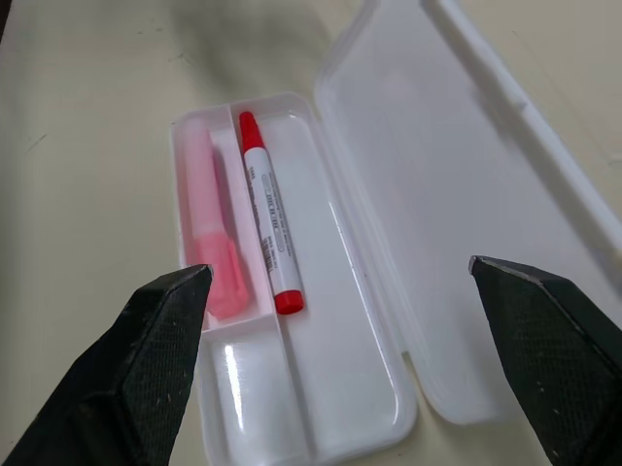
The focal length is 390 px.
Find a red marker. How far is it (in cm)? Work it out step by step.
Position in the image: (266, 209)
Endpoints: (256, 215), (283, 209)
Apparent size = √((283 - 256)² + (215 - 209)²) = 28 px
Real size ≈ 1.5 cm
Depth = focal length · real size / apparent size = 390 · 1.5 / 28 = 20.9 cm
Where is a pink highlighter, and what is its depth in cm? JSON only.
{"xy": [210, 243], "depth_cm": 19.3}
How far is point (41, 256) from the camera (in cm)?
20.5
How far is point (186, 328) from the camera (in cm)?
8.3
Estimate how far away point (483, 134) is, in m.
0.14
